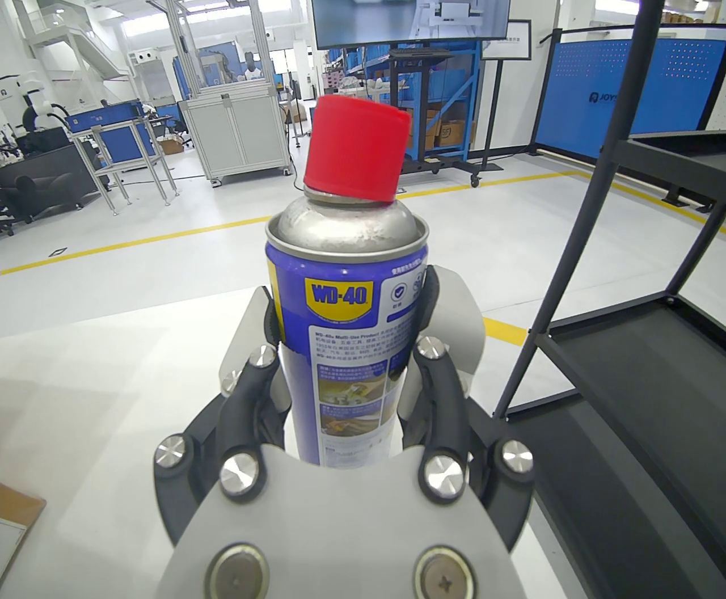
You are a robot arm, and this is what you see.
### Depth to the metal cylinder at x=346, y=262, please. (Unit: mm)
about 80 mm

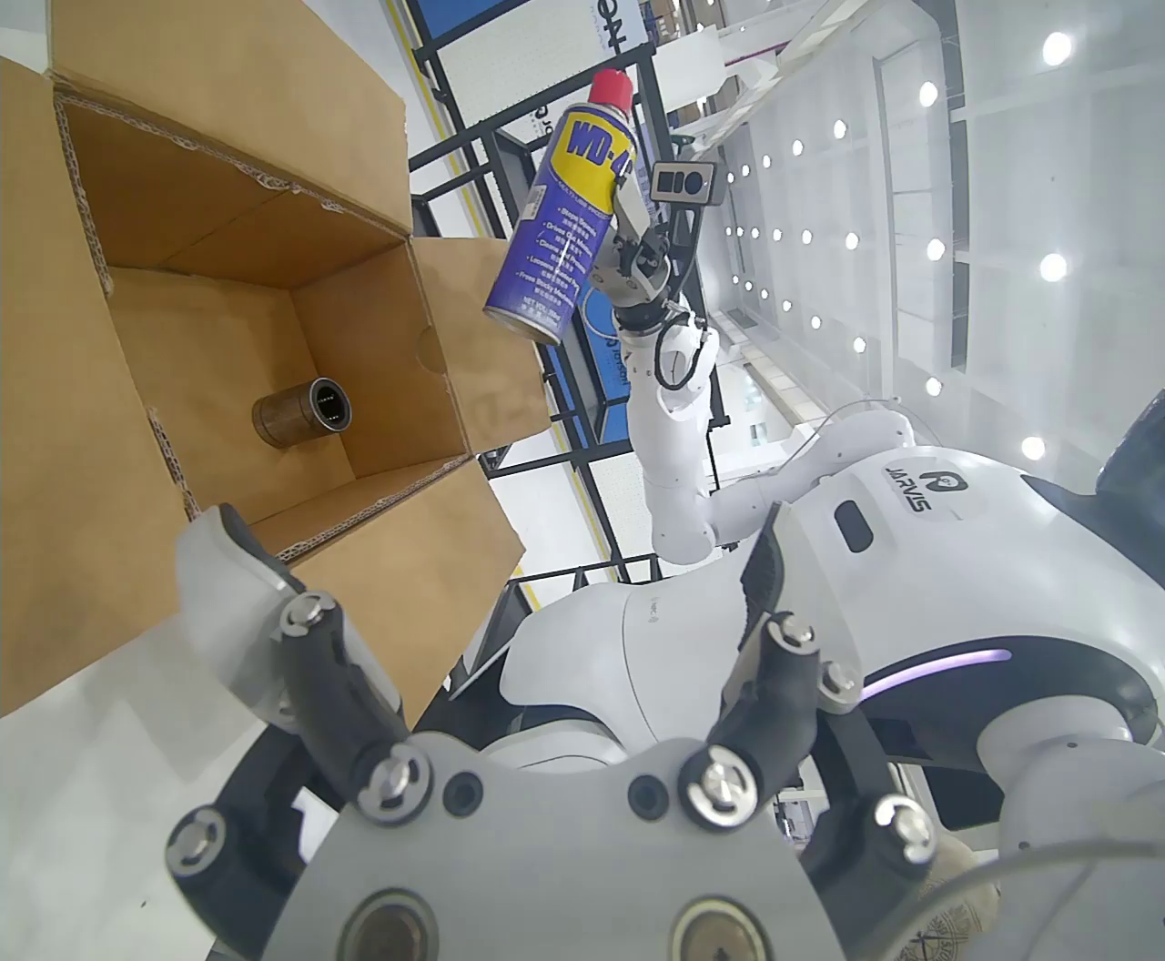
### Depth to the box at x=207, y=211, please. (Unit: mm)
about 275 mm

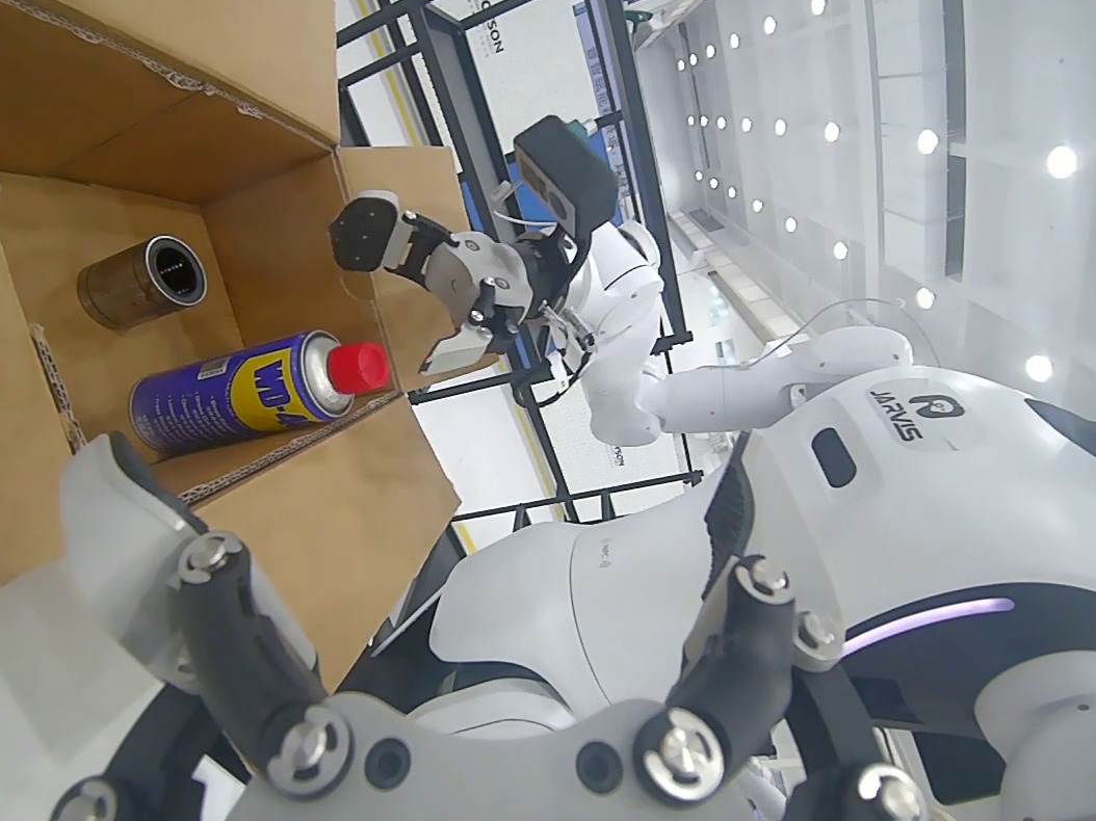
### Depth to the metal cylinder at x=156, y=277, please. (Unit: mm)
about 328 mm

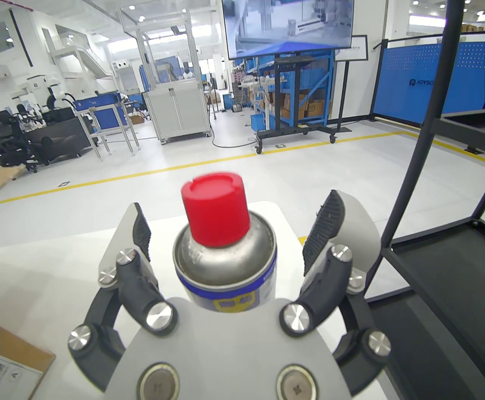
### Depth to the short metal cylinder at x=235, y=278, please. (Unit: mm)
about 92 mm

